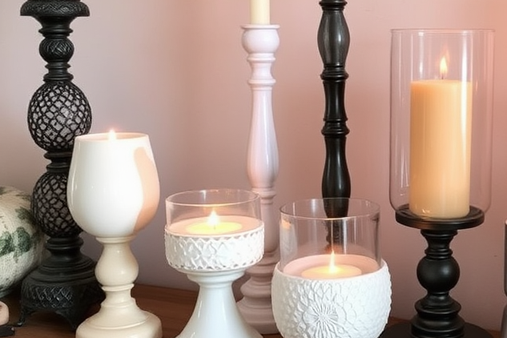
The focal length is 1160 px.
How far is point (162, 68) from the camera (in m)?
1.356
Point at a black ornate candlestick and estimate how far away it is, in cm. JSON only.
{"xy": [50, 189], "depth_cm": 123.9}
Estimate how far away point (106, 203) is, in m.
1.133
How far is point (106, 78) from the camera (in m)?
1.397
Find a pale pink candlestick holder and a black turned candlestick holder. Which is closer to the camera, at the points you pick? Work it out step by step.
Pale pink candlestick holder: at (261, 173), depth ≈ 121.2 cm
Black turned candlestick holder: at (440, 171), depth ≈ 103.3 cm
Comparison: 103.3 < 121.2
Closer to the camera: black turned candlestick holder
